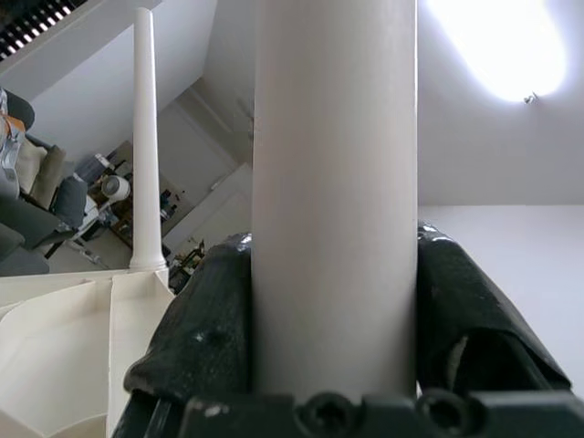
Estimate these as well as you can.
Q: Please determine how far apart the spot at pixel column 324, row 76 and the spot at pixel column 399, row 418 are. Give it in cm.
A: 5.5 cm
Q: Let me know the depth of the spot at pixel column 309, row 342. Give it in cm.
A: 6.6 cm
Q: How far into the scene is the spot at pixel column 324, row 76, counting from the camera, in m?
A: 0.065 m
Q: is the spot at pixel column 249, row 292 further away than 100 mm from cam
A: No
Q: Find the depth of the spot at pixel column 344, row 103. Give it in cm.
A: 6.5 cm
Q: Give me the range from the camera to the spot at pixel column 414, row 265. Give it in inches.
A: 2.8 in
